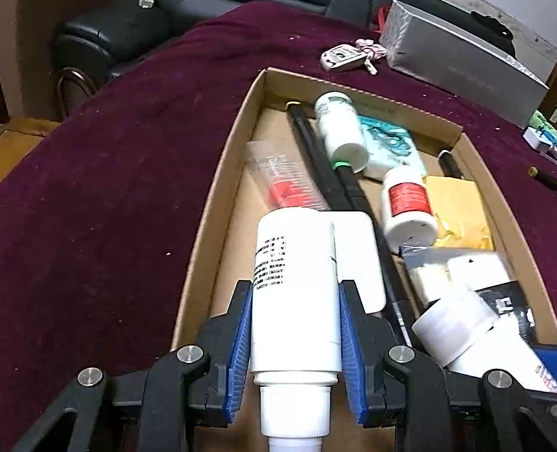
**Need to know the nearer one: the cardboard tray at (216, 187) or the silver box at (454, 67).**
the cardboard tray

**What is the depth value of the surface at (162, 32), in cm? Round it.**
Maybe 111 cm.

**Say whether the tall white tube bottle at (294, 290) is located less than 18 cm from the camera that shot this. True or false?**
true

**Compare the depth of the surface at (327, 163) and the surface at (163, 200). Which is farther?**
Farther: the surface at (327, 163)

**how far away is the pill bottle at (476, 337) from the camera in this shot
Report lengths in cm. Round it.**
Looks like 10 cm.

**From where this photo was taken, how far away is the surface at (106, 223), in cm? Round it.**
16 cm from the camera.

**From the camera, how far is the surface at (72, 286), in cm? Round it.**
Depth: 13 cm.

